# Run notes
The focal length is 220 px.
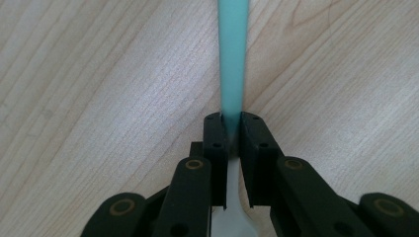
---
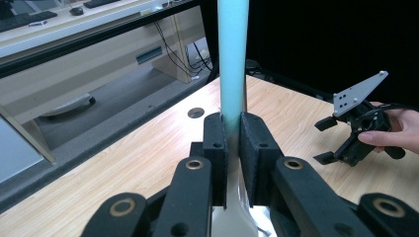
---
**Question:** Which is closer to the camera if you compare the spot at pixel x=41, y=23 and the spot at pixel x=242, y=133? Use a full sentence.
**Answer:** In the depth comparison of the spot at pixel x=41, y=23 and the spot at pixel x=242, y=133, the closer one is the spot at pixel x=242, y=133.

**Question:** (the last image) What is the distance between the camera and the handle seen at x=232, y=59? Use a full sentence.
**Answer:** From where the picture was taken, the handle seen at x=232, y=59 is about 8.4 centimetres away.

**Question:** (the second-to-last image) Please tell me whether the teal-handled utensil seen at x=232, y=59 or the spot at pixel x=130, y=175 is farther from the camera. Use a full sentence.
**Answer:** Of the teal-handled utensil seen at x=232, y=59 and the spot at pixel x=130, y=175, the one with the larger depth is the spot at pixel x=130, y=175.

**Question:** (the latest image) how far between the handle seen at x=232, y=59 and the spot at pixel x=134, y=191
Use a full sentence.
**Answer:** Measured in 3D, the distance from the handle seen at x=232, y=59 to the spot at pixel x=134, y=191 is 43.7 centimetres.

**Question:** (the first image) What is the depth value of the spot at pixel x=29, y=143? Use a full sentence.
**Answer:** Along the camera's viewing axis, the spot at pixel x=29, y=143 is 11.7 centimetres out.

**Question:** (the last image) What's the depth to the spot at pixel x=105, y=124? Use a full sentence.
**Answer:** The spot at pixel x=105, y=124 is at a depth of 165.8 centimetres.

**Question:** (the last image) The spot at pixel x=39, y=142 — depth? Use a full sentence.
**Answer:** The distance between the lens and the spot at pixel x=39, y=142 is 132.8 centimetres.

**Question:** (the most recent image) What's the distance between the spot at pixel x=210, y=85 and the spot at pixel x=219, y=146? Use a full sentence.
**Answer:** The segment joining the spot at pixel x=210, y=85 and the spot at pixel x=219, y=146 has a length of 66.3 centimetres.

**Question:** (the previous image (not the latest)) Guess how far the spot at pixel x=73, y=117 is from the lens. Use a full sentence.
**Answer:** The distance between the lens and the spot at pixel x=73, y=117 is 11.4 centimetres.

